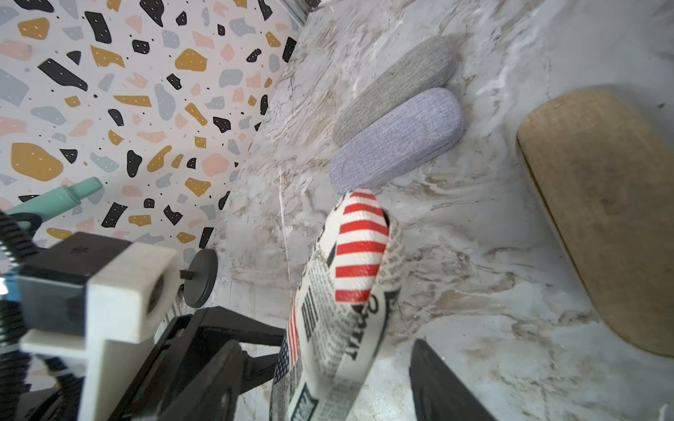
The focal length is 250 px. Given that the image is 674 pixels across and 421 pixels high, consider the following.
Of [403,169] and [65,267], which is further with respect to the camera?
[403,169]

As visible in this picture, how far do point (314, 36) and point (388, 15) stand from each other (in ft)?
0.647

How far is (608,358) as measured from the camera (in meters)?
0.158

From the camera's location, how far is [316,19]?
0.552m

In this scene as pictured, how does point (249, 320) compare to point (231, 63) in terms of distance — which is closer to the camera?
point (249, 320)

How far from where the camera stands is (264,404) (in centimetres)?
31.2

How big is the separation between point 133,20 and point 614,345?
0.730m

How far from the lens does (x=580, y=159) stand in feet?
0.553

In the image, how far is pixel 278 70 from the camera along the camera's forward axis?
2.087 ft

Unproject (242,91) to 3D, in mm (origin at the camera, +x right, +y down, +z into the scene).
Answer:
(-229, -267, 593)

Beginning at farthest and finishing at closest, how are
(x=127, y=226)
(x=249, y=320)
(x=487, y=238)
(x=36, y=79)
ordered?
(x=127, y=226) > (x=36, y=79) > (x=487, y=238) > (x=249, y=320)

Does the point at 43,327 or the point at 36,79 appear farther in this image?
the point at 36,79

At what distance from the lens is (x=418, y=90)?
0.912ft

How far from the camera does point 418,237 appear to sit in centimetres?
25.4

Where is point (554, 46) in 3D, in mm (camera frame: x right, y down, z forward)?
(194, -137, 233)

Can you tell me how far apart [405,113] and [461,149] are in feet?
0.213

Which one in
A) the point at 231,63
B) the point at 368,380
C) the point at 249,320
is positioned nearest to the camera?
the point at 249,320

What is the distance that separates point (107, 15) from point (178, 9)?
12.0cm

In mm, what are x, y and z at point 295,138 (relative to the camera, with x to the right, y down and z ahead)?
(-76, -123, 456)

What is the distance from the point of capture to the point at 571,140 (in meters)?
0.175

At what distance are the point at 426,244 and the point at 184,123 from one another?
55.1cm

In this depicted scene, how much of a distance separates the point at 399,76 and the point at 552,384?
0.288m

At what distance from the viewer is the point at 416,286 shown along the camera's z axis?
0.240m
